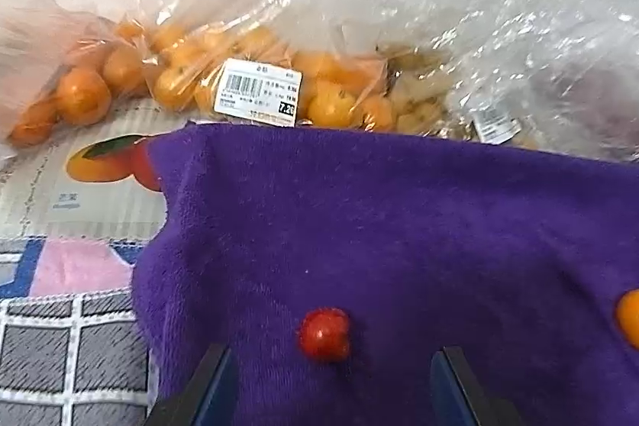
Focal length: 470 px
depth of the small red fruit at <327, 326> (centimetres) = 19.5
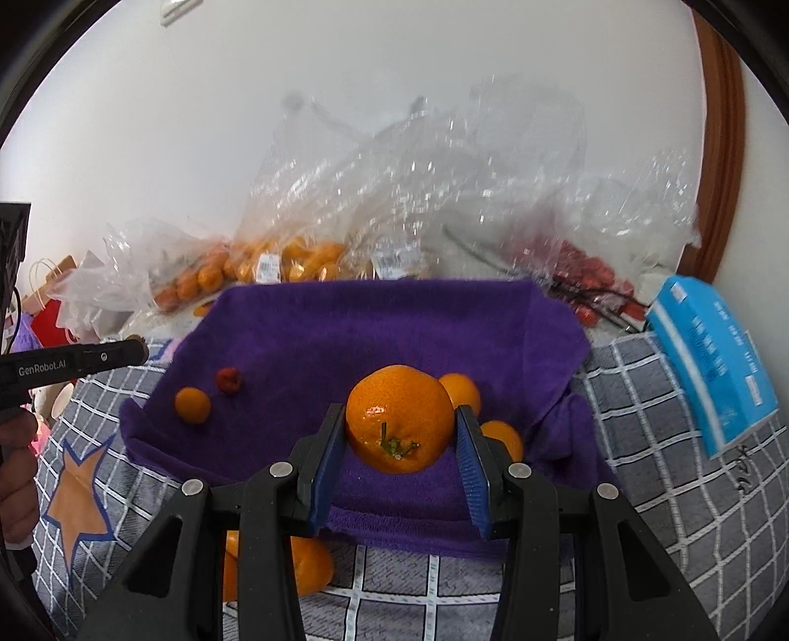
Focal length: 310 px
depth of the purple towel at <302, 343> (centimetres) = 27.2
